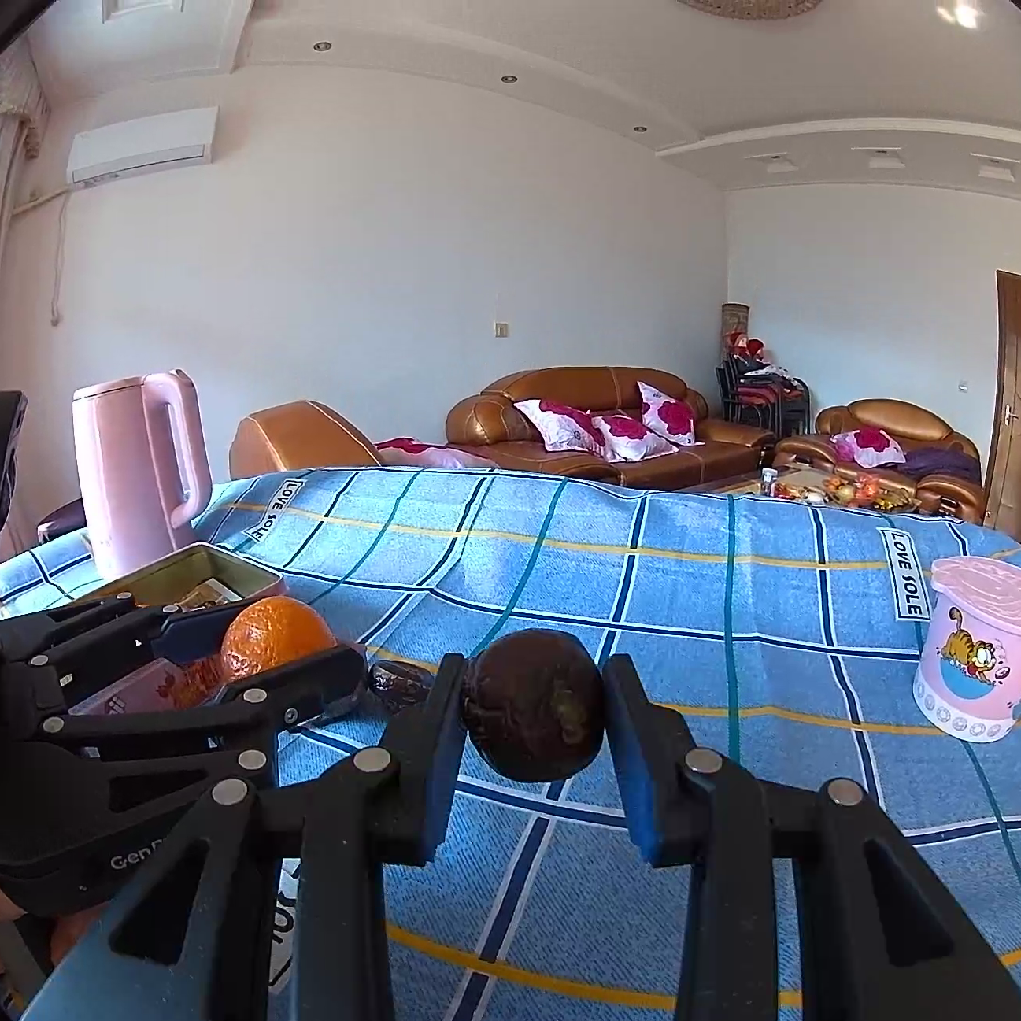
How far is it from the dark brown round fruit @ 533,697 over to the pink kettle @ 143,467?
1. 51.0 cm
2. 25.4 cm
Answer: 1
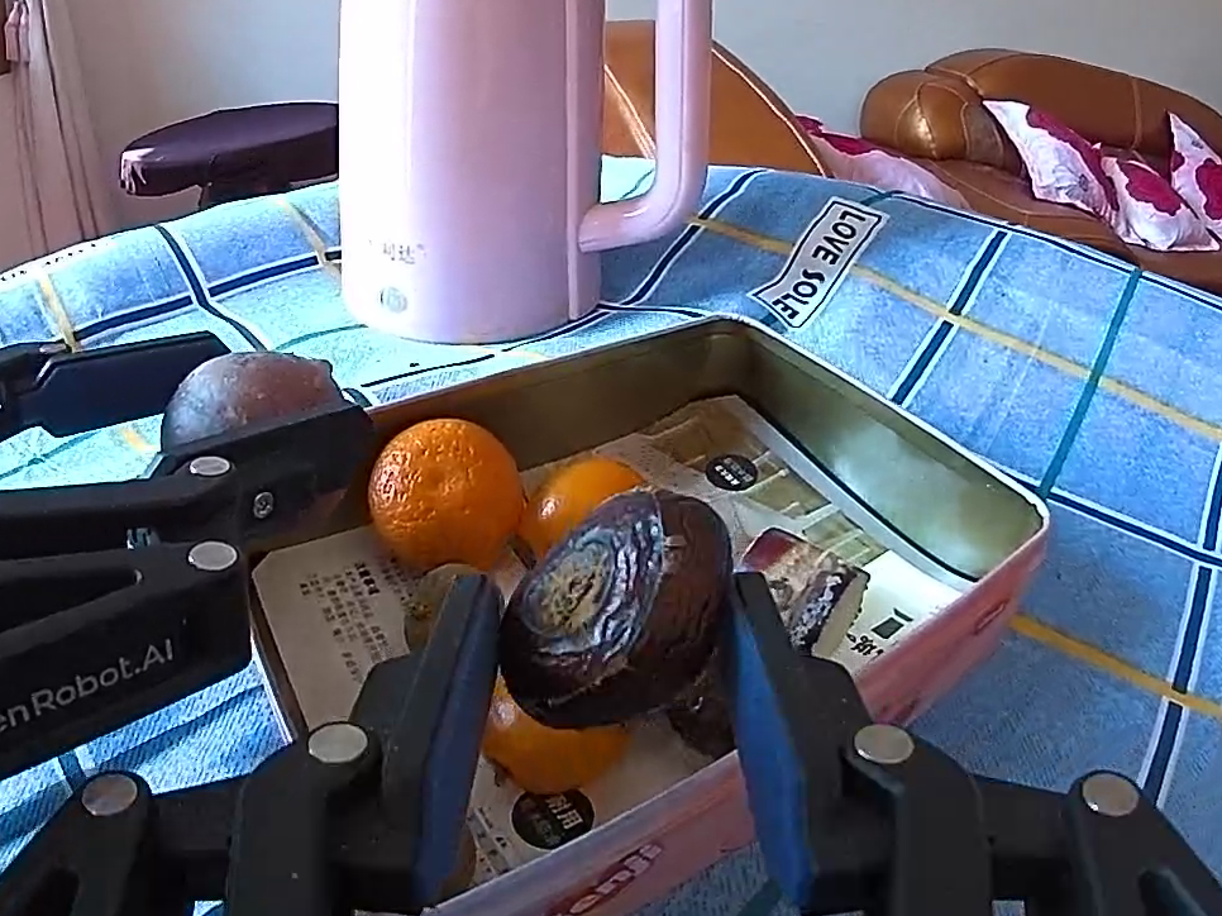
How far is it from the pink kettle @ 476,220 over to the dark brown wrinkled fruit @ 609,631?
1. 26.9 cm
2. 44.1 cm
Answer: 1
